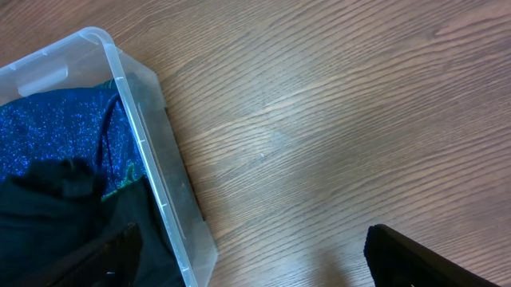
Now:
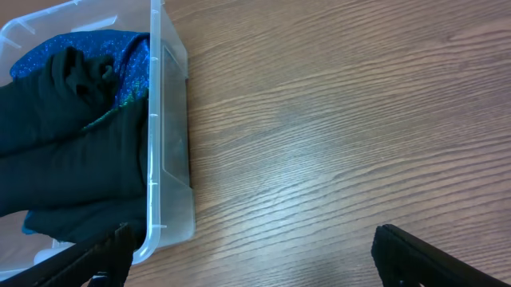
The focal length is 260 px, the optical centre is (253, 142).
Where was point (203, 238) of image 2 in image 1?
[227, 259]
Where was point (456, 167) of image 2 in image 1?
[435, 172]
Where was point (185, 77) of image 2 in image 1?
[164, 106]
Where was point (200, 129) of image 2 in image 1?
[196, 162]
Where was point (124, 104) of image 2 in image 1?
[123, 186]
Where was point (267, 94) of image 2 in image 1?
[255, 117]
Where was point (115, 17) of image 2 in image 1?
[66, 67]
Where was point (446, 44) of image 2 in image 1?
[432, 40]
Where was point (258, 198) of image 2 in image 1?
[267, 220]
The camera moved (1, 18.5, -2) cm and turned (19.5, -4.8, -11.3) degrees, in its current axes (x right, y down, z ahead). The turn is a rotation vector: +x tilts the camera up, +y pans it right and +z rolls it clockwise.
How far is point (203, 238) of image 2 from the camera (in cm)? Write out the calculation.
Same point in image 1: (227, 259)
Lens distortion: small
With the camera's turn undone = (227, 259) rotated by (-19.5, 4.8, 11.3) degrees = (207, 380)
Parallax in y = 380 - 238 = 142 px
Pixels from centre = 380 - 142 = 238 px
Depth = (focal length * move down - pixels from centre * move ahead) / parallax = (260 * 18.5 - 238 * (-2)) / 142 = (4810 - (-476)) / 142 = 5286 / 142 = 37.2 cm
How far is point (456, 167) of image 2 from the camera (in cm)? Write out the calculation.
Same point in image 1: (435, 172)
Lens distortion: small
With the camera's turn undone = (435, 172) rotated by (-19.5, 4.8, 11.3) degrees = (477, 322)
Parallax in y = 322 - 167 = 155 px
Pixels from centre = 322 - 142 = 180 px
Depth = (focal length * move down - pixels from centre * move ahead) / parallax = (260 * 18.5 - 180 * (-2)) / 155 = (4810 - (-360)) / 155 = 5170 / 155 = 33.4 cm
